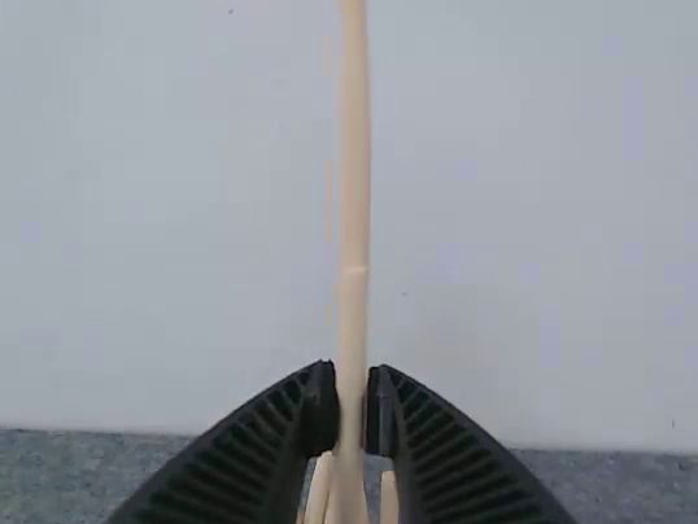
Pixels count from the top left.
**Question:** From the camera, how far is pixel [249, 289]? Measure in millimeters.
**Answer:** 379

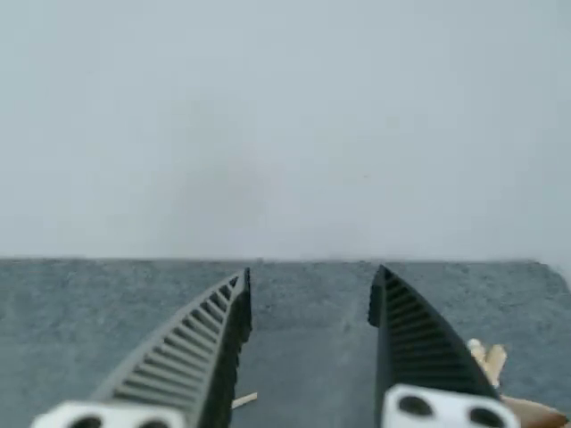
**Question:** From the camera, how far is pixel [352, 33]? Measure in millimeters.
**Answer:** 288

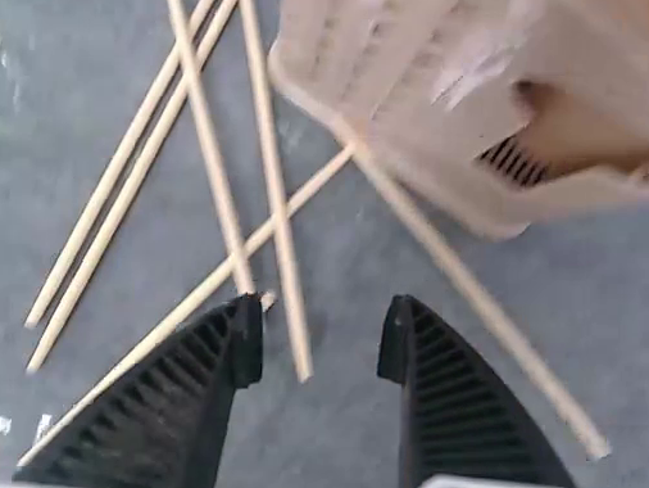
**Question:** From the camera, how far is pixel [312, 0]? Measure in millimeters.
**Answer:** 177

